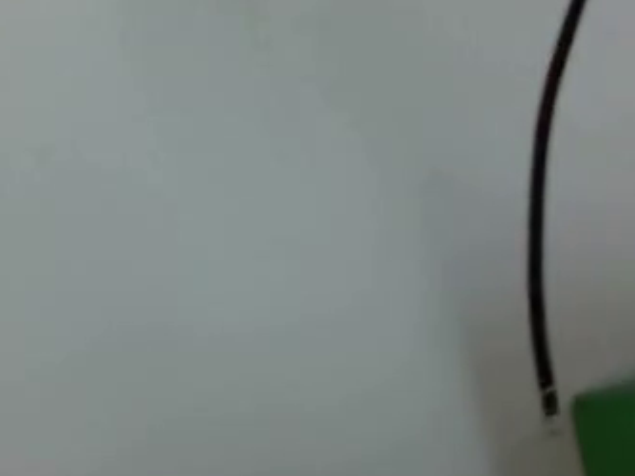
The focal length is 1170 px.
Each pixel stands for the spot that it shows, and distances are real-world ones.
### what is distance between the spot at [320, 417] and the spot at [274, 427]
0.006 metres

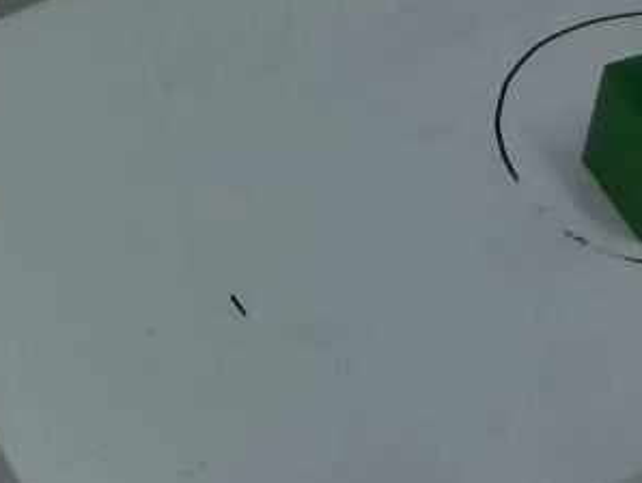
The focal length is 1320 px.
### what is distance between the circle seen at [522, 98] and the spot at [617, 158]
0.075 metres

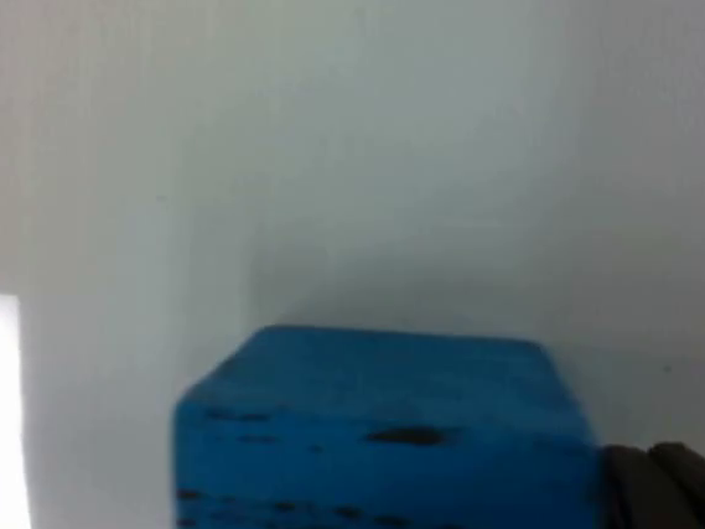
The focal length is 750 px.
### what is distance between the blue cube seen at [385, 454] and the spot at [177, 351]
0.068 metres

